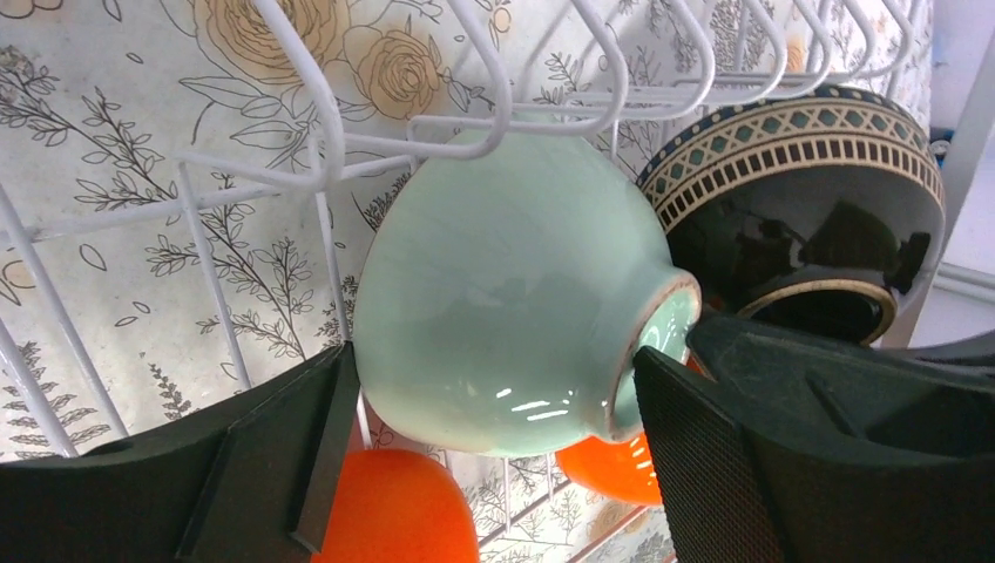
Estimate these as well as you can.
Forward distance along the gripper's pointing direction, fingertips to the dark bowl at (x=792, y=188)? 3.8 centimetres.
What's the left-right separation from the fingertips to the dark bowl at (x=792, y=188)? Right: 9.0 centimetres.
